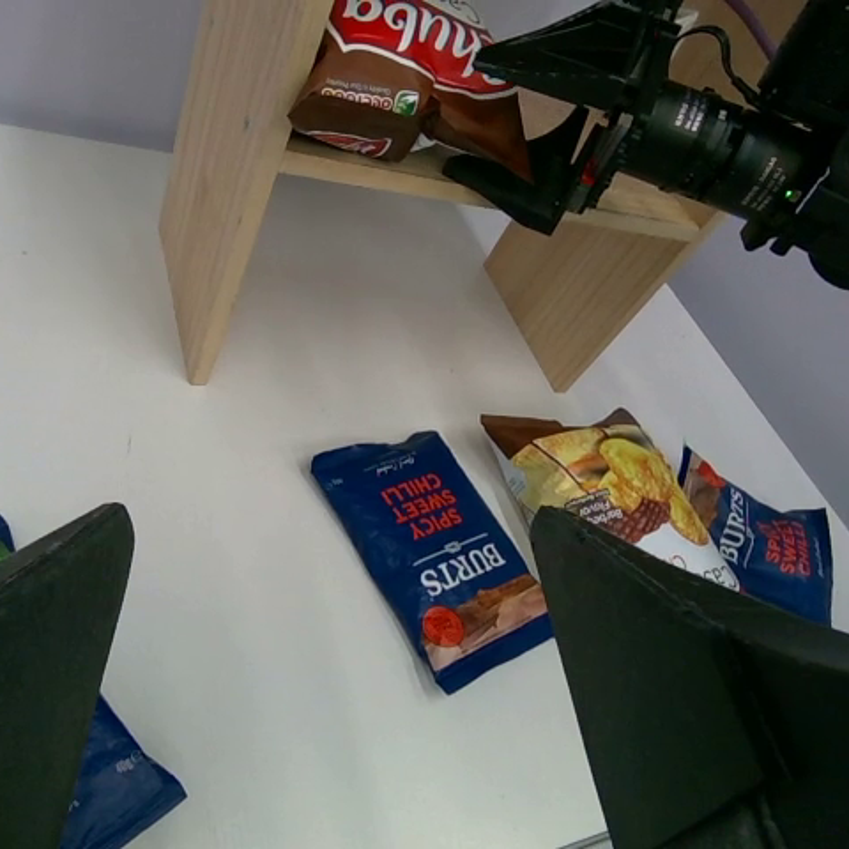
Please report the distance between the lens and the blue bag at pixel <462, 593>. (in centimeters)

49.2 cm

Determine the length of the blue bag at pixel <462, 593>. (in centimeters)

19.1 cm

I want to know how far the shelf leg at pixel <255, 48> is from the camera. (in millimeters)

406 mm

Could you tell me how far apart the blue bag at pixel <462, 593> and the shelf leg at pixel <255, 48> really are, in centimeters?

37.9 cm

